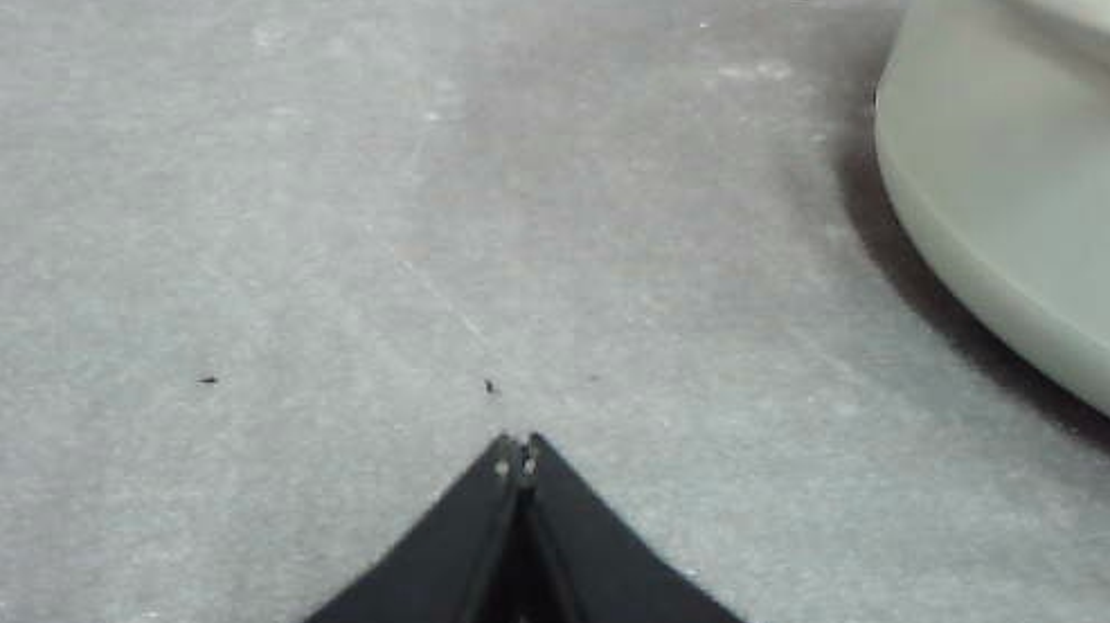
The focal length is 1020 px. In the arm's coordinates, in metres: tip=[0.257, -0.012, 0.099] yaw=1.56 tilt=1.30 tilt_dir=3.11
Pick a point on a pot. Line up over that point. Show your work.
Pot: pixel (1066, 217)
Spot straight below the gripper: below the picture
Error right in the picture ≈ 0.130 m
Error up in the picture ≈ 0.108 m
Picture right, in the arm's axes = (cos(yaw), sin(yaw)) = (cos(1.56), sin(1.56)) = (0.011, 1.000)
Picture up, in the arm's axes = (-sin(yaw), cos(yaw)) = (-1.000, 0.011)
Move = error right * picture right + error up * picture up = 0.130 * (0.011, 1.000) + 0.108 * (-1.000, 0.011) = (-0.107, 0.131) m
Target = tip + move = (0.257, -0.012) + (-0.107, 0.131) = (0.150, 0.119) m
Length of the move = sqrt((-0.107)^2 + 0.131^2) = 0.169 m
Lined up before the move (within 0.02 m)? 0.169 >= 0.02, so no
